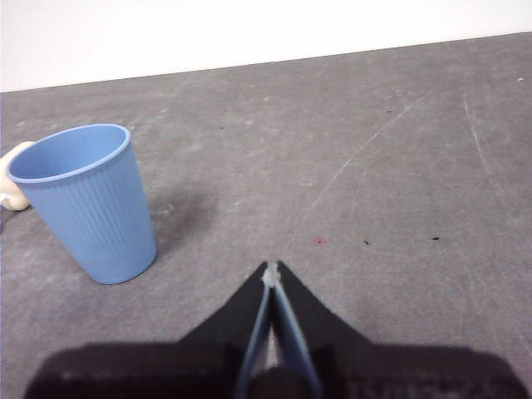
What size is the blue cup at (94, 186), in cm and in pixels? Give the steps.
Physical span: about 12.0 cm
Endpoints: (53, 135), (152, 259)
Apparent span = sqrt((152 - 53)^2 + (259 - 135)^2) = 159 px
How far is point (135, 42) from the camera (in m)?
0.71
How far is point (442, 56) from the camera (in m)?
0.61
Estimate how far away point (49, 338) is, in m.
0.26
